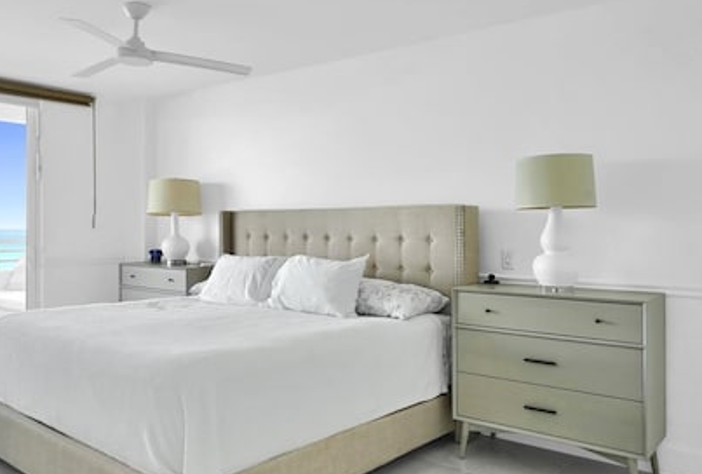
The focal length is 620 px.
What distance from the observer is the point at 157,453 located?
203cm

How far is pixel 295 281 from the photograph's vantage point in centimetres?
358

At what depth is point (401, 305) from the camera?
11.1ft

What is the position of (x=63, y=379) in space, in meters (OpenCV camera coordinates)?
(-1.18, 0.58, 2.42)

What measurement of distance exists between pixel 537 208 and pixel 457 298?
0.61m

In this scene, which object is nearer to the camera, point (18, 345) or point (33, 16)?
point (18, 345)

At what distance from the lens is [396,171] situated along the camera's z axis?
161 inches

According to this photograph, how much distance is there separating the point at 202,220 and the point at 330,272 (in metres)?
2.08

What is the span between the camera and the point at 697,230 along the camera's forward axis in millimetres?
3161

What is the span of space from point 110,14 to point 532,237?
8.54 feet

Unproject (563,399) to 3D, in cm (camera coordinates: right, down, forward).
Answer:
(96, 75, 300)

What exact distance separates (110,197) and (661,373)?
14.2 feet

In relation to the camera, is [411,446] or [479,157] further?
[479,157]

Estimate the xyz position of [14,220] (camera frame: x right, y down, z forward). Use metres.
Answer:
(-2.77, -0.14, 4.82)

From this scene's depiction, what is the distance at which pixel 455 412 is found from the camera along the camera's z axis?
331 centimetres

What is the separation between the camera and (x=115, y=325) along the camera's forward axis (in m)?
2.89

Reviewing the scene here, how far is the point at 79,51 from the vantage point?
12.7 ft

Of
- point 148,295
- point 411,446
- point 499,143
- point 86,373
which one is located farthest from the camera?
point 148,295

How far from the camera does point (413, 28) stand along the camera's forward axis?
3.71m

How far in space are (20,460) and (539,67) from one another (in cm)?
329

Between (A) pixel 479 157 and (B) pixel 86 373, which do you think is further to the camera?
(A) pixel 479 157

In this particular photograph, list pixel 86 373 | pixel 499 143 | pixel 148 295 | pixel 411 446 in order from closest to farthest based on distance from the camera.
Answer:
pixel 86 373, pixel 411 446, pixel 499 143, pixel 148 295

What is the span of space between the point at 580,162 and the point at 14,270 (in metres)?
5.04
